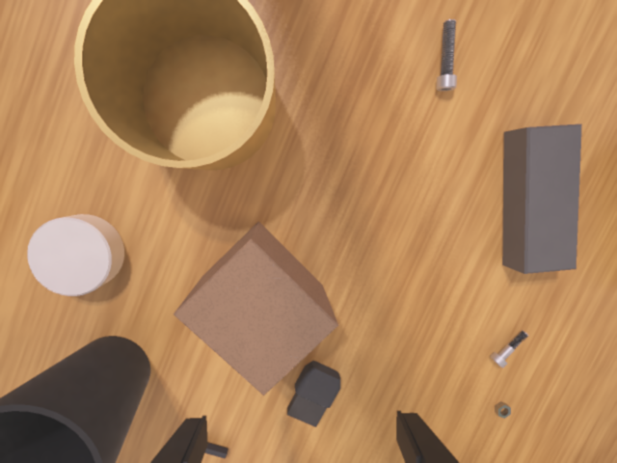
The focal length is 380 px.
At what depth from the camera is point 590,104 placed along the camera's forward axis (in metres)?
0.257

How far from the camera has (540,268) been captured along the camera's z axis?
0.243m

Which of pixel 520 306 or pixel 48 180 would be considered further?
pixel 520 306

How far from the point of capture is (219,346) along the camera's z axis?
0.606 feet

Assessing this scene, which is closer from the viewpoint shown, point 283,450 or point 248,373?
point 248,373

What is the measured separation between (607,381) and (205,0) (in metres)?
0.376

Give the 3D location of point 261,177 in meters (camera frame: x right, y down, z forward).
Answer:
(-0.031, -0.035, 0.247)

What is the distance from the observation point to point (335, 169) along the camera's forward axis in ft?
0.820

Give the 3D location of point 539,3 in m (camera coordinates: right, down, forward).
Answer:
(0.150, -0.148, 0.245)

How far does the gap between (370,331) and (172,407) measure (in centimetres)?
15.0

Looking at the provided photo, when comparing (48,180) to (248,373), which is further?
(48,180)

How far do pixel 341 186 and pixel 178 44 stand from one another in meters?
0.133

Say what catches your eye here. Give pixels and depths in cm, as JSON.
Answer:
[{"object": "bolt", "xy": [508, 349], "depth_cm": 27.0}, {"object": "cup", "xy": [78, 400], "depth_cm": 17.6}, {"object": "mug", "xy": [177, 79], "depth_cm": 23.0}, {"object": "block", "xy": [541, 198], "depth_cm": 23.6}, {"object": "cylinder", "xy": [75, 254], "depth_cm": 22.4}, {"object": "plug", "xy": [313, 393], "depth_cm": 25.5}]

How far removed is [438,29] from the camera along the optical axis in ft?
0.794

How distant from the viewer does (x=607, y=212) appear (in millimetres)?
270

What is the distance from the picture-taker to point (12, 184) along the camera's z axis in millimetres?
236

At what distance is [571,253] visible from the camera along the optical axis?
0.243m

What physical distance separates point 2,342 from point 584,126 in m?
0.419
